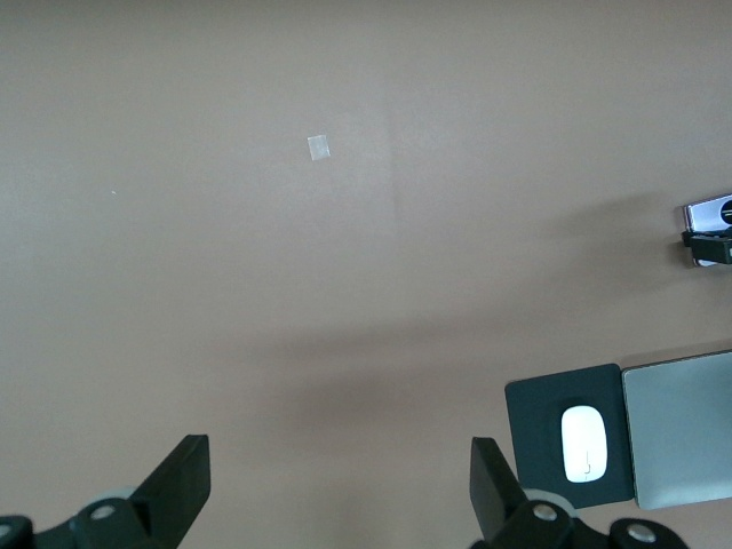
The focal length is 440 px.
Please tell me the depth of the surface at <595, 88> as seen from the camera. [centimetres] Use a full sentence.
The range from the camera to the surface at <595, 88> is 57.0 cm.
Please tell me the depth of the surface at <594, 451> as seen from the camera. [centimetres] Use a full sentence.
The range from the camera to the surface at <594, 451> is 61.4 cm.
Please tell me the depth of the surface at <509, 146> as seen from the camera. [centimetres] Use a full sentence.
The range from the camera to the surface at <509, 146> is 57.9 cm.
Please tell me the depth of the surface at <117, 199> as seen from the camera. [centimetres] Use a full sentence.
The range from the camera to the surface at <117, 199> is 58.7 cm.
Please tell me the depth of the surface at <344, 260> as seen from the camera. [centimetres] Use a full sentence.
The range from the camera to the surface at <344, 260> is 59.6 cm.
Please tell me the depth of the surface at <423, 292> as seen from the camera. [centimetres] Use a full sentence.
The range from the camera to the surface at <423, 292> is 60.1 cm.
